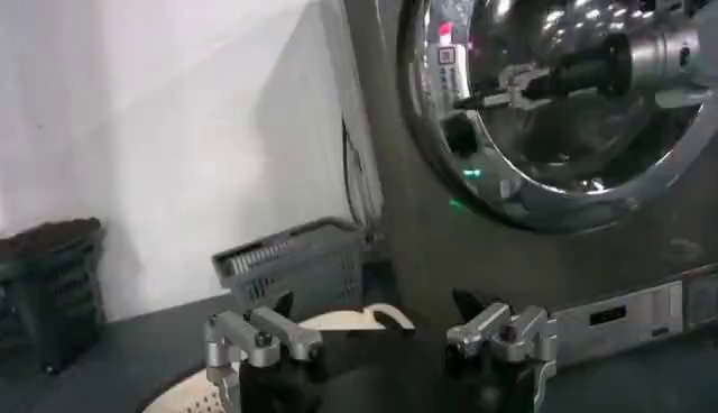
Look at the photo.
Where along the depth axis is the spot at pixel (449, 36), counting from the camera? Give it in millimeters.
518 mm from the camera.
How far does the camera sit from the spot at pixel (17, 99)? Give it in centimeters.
Somewhere near 119.1 cm.
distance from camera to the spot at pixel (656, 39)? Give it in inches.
It's roughly 15.5 in from the lens.
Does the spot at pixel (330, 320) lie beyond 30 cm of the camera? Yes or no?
yes
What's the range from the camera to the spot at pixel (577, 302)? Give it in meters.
About 0.675 m from the camera.
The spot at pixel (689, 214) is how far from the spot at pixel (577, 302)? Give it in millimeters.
Somewhere around 261 mm.
